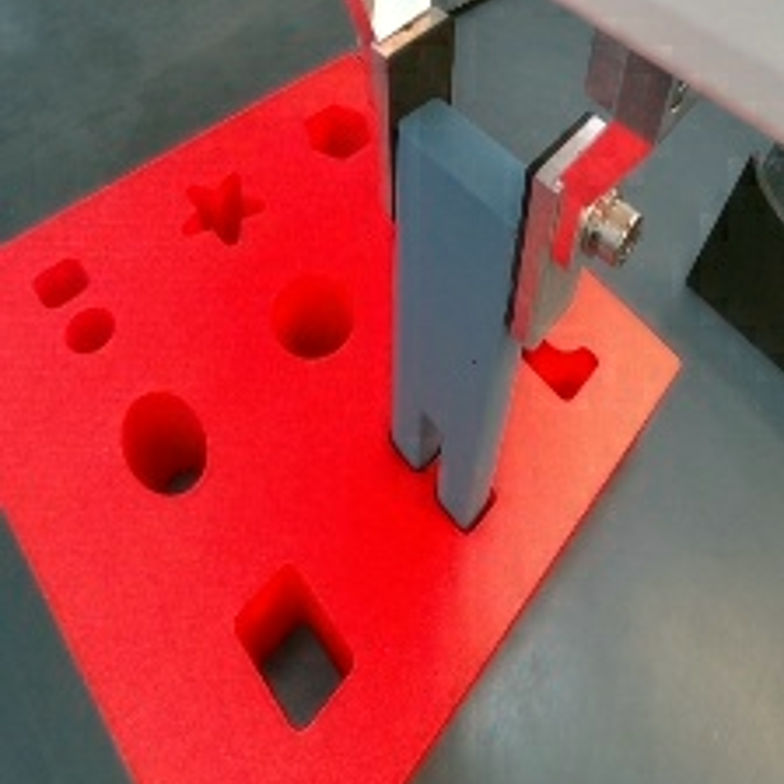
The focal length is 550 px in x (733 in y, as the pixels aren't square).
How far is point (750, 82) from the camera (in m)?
0.07
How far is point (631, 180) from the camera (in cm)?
38.0
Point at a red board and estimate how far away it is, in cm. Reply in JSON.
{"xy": [218, 313], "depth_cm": 22.7}
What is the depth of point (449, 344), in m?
0.15
